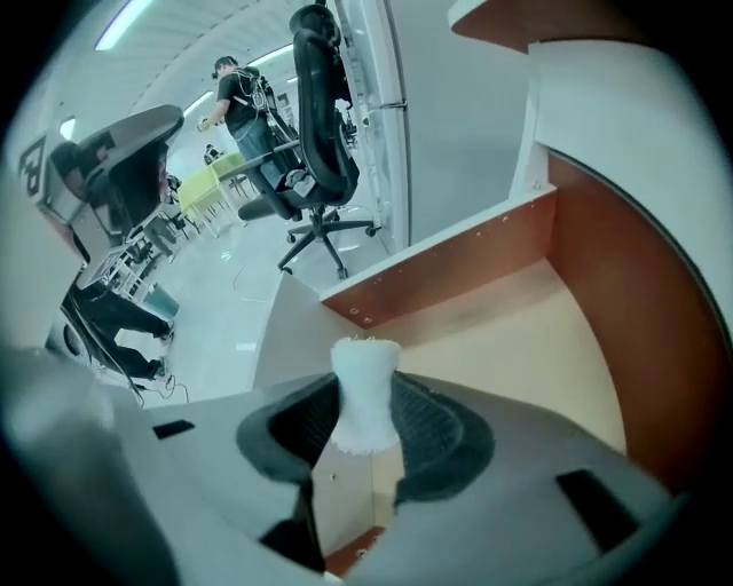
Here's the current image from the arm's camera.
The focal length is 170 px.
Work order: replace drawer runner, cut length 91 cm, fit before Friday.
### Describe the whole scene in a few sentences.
A gripper with dark, ridged pads holds a white, fuzzy-looking object above an open compartment with reddish-brown and pale panels. Behind it is a bright room with a black office chair, a yellow-green table and a person in a dark shirt and jeans. Other equipment and the legs of someone in dark trousers can be seen on the left.

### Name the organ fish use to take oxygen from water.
Fish use their gills to take oxygen from water.

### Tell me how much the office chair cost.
I can't tell the chair's price from the photo.

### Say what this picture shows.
It shows a gripper's view of a white object held between its dark pads over an open wooden-looking compartment, with a bright workspace behind.

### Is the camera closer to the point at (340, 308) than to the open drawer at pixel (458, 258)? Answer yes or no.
no

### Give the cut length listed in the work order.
The cut length listed is 91 cm.

